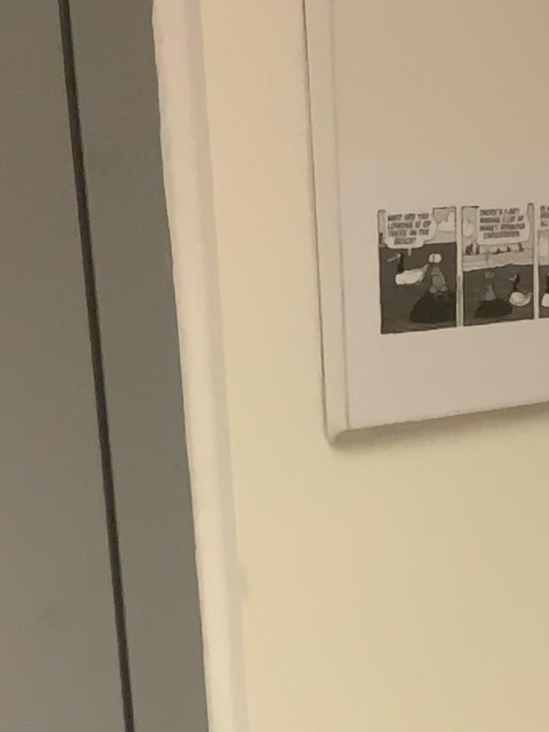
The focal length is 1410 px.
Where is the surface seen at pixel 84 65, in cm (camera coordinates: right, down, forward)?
(-7, -12, 58)

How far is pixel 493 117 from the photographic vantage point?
25.5 inches

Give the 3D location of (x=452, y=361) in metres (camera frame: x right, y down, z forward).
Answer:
(0.08, 0.00, 0.65)

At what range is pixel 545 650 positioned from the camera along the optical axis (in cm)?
70

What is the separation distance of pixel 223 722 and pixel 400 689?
0.09 metres

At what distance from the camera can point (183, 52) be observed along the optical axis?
57 cm

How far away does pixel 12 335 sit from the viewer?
0.58 m

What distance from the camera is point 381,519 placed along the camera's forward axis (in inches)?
25.3

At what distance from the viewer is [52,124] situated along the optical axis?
0.58m

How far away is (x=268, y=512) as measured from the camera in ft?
2.02

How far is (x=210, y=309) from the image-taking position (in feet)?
1.97

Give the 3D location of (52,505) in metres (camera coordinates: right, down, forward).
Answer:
(-0.09, 0.06, 0.59)

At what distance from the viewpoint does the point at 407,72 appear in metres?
0.62
